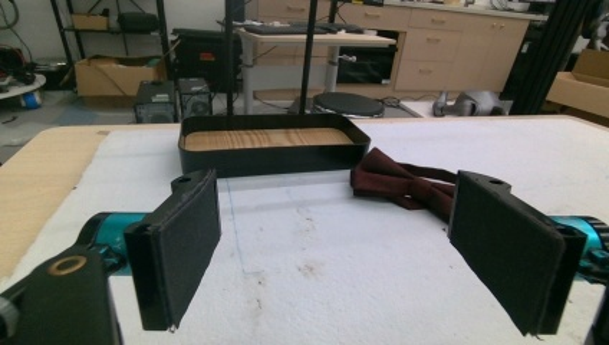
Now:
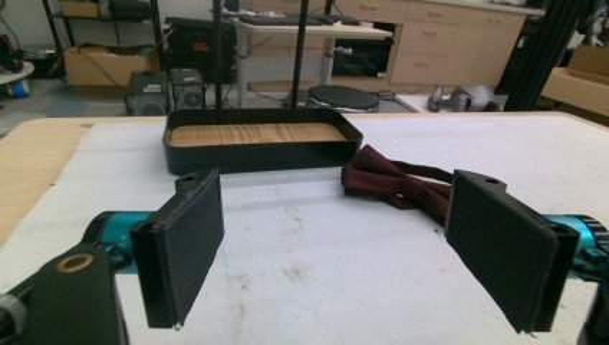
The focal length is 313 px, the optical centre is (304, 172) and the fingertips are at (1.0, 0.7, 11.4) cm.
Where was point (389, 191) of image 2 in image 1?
[397, 192]
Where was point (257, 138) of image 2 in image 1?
[268, 143]
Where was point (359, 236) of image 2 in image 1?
[369, 235]
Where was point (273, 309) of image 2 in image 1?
[289, 303]
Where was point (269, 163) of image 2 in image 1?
[280, 166]
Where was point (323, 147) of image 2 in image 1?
[332, 150]
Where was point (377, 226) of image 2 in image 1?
[386, 225]
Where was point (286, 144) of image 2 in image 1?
[296, 148]
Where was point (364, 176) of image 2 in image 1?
[372, 177]
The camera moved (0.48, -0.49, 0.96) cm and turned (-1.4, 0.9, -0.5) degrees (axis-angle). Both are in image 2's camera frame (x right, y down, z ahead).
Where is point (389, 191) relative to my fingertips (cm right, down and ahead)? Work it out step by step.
Same point in image 1: (397, 192)
Lens distortion: small
Corrected for the turn = (397, 192) rotated by (1.4, -0.9, 0.5) degrees = (391, 185)
Shift in y = 185 − 191 = -6 px, too small to triangulate
Estimated depth ≈ 27.8 cm
Right of the camera = (x − centre x) × depth ÷ focal length = (389 − 304) × 27.8 ÷ 313 = 7.5 cm
Down from the camera = (y − centre y) × depth ÷ focal length = (191 − 172) × 27.8 ÷ 313 = 1.7 cm
Offset = (right, down, depth) − fingertips = (7.5, 1.7, 27.8) − (1.0, 0.7, 11.4) = (6.5, 1.0, 16.4) cm
Would the fingertips close on that exact spot? no
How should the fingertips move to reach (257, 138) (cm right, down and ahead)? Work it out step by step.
Same point in image 1: (268, 143)
Lens distortion: small
Corrected for the turn = (268, 143) rotated by (1.4, -0.9, 0.5) degrees = (263, 135)
Shift in x = 263 − 257 = 6 px, too small to triangulate
Estimated depth ≈ 35.0 cm
Right of the camera = (x − centre x) × depth ÷ focal length = (257 − 304) × 35.0 ÷ 313 = -5.3 cm
Down from the camera = (y − centre y) × depth ÷ focal length = (138 − 172) × 35.0 ÷ 313 = -3.8 cm
Offset = (right, down, depth) − fingertips = (-5.3, -3.8, 35.0) − (1.0, 0.7, 11.4) = (-6.3, -4.5, 23.6) cm
Would the fingertips close on that exact spot? no
